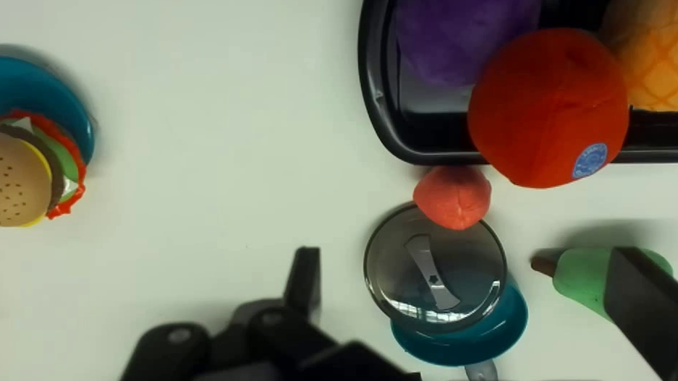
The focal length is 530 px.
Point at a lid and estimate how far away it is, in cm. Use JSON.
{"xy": [434, 267], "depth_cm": 40.1}
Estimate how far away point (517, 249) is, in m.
0.434
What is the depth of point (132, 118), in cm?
38.5
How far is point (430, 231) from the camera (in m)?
0.407
